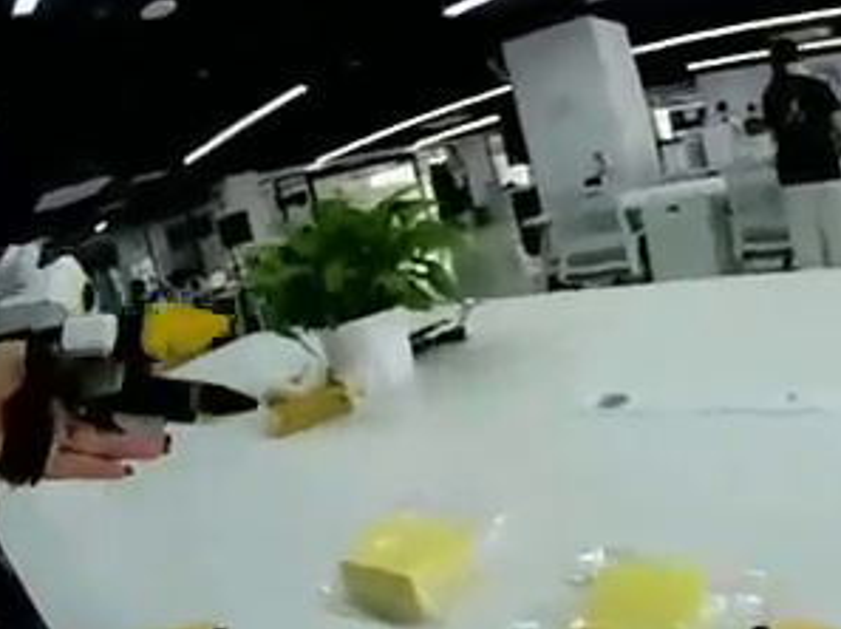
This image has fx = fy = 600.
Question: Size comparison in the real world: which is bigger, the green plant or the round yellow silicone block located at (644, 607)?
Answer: the green plant

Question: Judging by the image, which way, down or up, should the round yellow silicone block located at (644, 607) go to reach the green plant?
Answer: up

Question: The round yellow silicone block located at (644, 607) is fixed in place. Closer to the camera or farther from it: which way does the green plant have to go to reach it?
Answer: closer

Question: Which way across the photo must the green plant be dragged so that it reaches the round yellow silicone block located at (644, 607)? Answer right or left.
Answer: right

